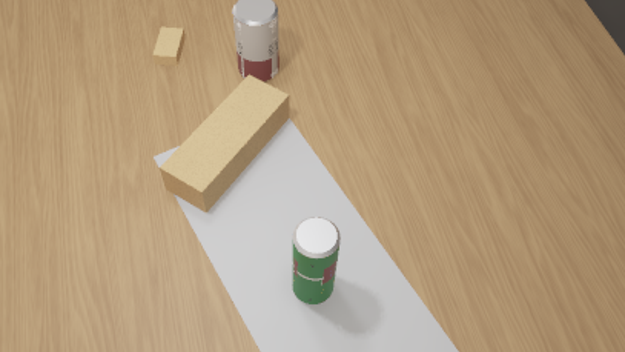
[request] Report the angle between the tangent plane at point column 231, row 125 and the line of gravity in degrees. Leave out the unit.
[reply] 90
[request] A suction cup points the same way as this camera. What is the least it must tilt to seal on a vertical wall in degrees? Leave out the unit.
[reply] 55
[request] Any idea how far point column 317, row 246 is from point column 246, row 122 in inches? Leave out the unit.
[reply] 11
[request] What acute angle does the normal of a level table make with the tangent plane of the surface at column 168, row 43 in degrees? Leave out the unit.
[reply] 90
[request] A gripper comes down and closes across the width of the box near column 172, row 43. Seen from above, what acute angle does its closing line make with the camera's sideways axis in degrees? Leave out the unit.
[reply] 2
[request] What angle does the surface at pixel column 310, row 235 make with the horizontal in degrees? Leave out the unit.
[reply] 0
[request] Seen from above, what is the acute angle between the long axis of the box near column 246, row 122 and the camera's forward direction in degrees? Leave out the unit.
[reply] 30
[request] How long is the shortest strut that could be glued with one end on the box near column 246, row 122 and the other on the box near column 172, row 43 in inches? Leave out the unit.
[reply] 5
